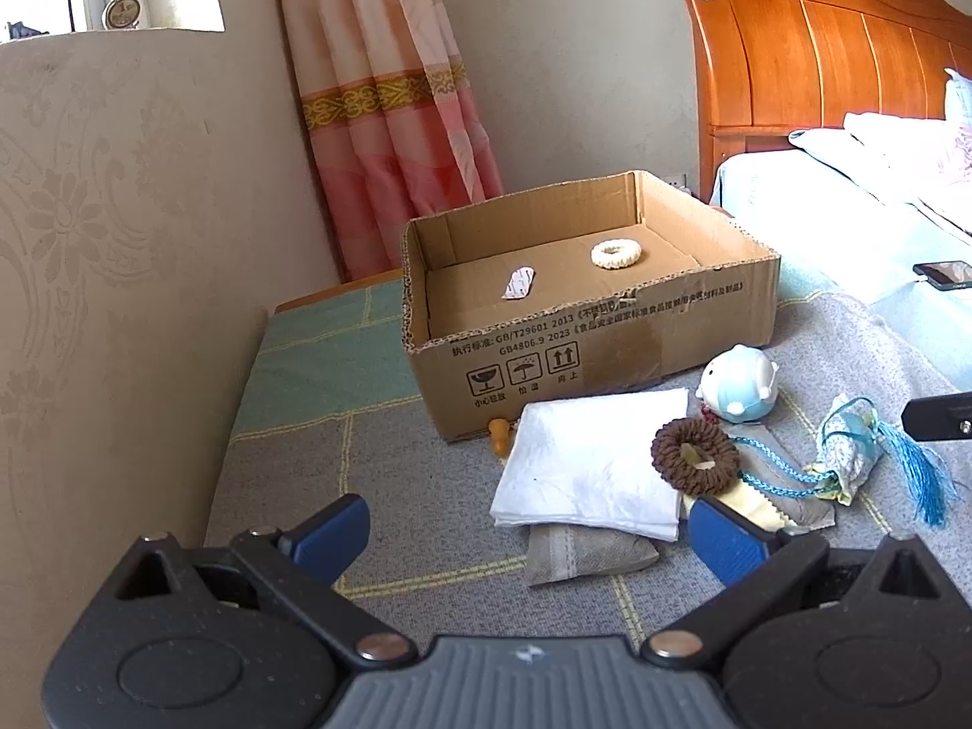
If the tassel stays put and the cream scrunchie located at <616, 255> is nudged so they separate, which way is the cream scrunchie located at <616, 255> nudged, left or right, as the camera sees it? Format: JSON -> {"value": "left"}
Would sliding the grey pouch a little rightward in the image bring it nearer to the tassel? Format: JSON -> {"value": "yes"}
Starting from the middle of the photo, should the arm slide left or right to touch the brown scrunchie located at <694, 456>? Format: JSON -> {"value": "right"}
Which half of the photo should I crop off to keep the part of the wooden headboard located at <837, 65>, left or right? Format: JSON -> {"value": "left"}
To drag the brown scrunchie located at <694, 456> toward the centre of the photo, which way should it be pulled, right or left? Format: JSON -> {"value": "left"}
